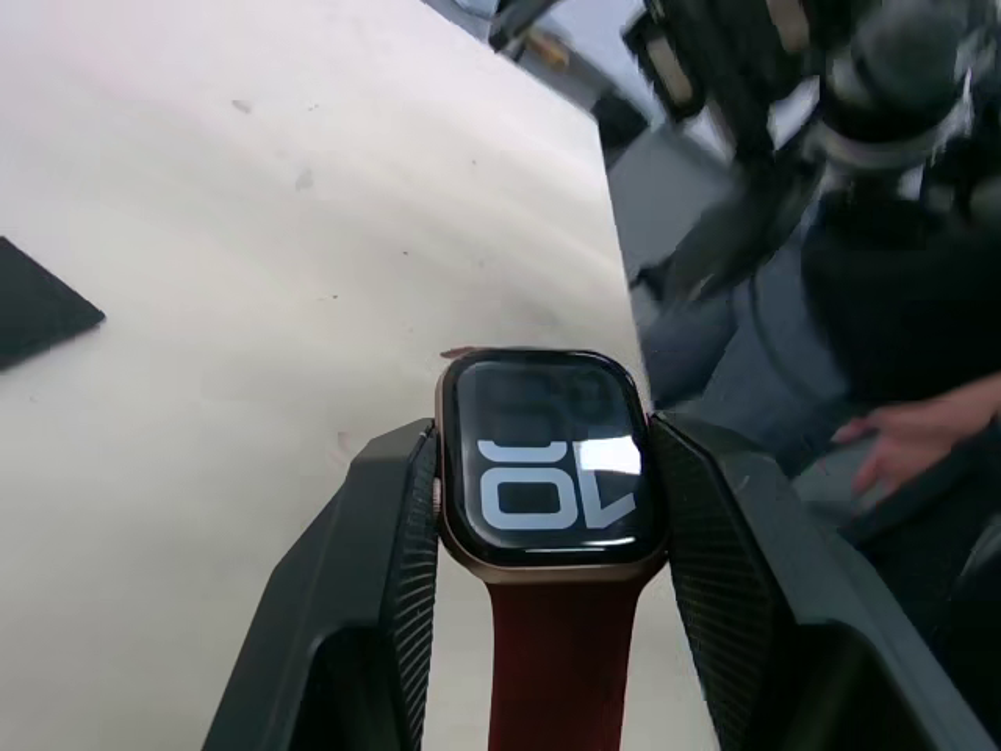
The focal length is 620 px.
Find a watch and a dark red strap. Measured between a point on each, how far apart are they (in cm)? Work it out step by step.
Watch: at (551, 504), depth ≈ 8.9 cm
Dark red strap: at (560, 634), depth ≈ 8.6 cm
Difference across the image ≈ 1.8 cm
Depth difference = 8.9 − 8.6 = 0.3 cm
Total distance = √(difference across the image² + depth difference²) = √(1.8² + 0.3²) = 1.8 cm
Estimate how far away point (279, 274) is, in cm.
23.0
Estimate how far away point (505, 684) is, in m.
0.086
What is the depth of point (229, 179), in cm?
25.2
